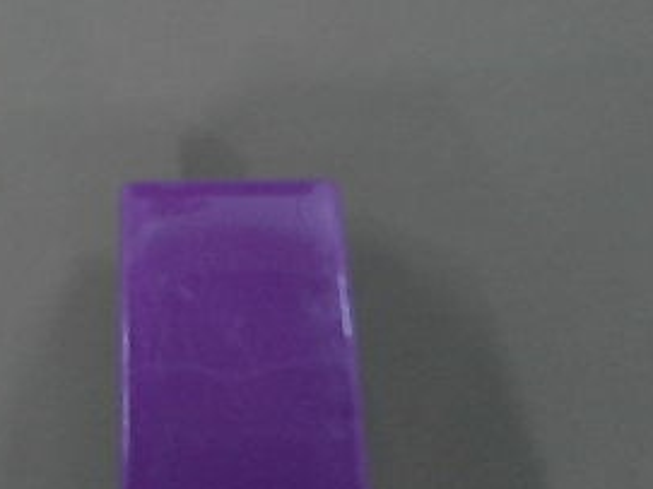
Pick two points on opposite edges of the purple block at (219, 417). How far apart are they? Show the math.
True size ≈ 3.0 cm
Opposite edges: (124, 417), (360, 417)
Size in the image = 360 − 124 = 236 px
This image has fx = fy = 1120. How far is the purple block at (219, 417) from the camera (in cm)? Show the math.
Distance = focal length × true size ÷ size in the image = 1120 × 3.0 ÷ 236 = 14.2 cm
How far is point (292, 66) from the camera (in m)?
0.191
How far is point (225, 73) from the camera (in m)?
0.191
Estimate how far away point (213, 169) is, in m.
0.189
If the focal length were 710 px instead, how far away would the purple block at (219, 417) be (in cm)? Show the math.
Distance = focal length × true size ÷ size in the image = 710 × 3.0 ÷ 236 = 9.0 cm
